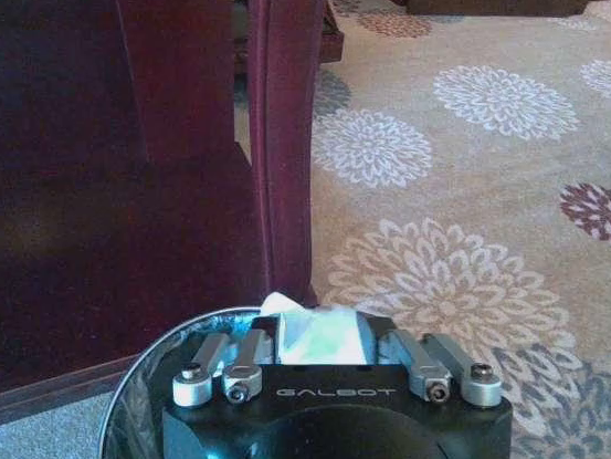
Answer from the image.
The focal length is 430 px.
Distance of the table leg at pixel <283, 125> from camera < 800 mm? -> yes
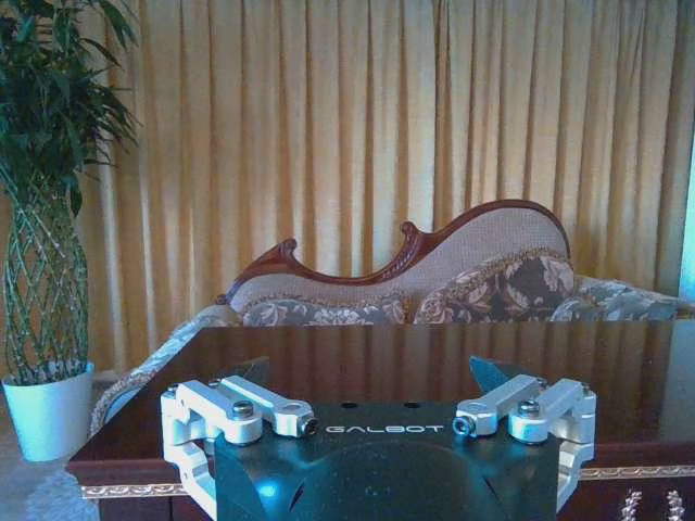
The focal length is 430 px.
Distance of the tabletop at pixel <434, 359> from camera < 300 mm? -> no
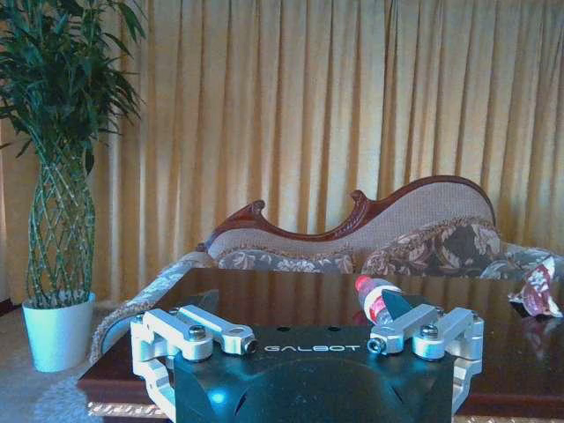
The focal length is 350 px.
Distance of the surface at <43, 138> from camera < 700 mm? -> no
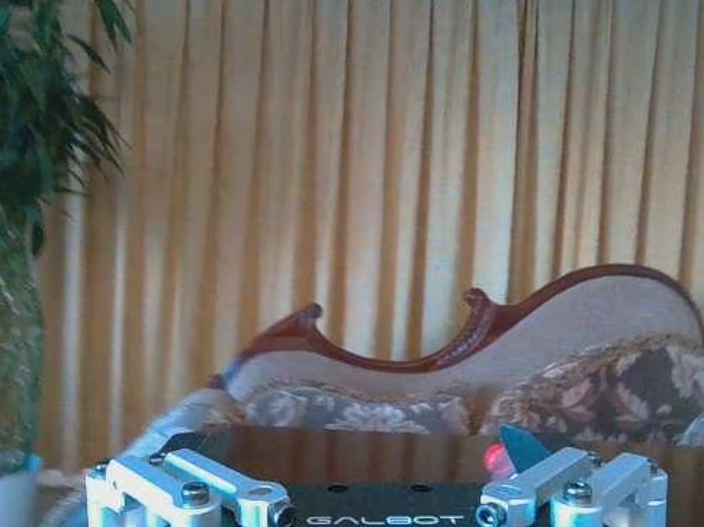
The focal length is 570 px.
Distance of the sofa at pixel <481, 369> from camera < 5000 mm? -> yes
